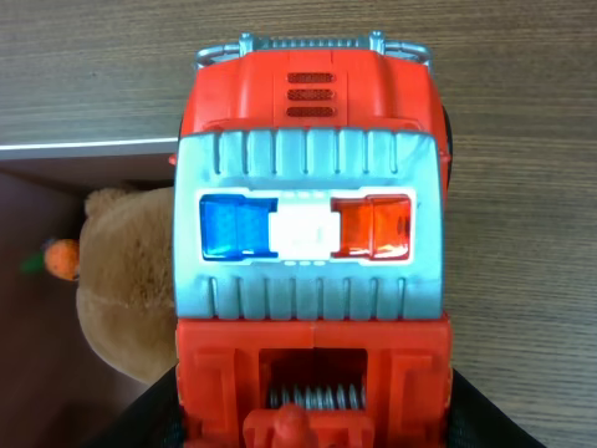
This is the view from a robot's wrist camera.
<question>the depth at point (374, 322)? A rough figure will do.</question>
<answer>7 cm</answer>
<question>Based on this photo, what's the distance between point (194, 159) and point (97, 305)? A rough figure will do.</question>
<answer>13 cm</answer>
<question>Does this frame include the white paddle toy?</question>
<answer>nope</answer>
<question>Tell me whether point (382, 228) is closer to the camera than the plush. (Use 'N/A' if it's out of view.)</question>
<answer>yep</answer>
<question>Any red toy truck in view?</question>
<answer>yep</answer>
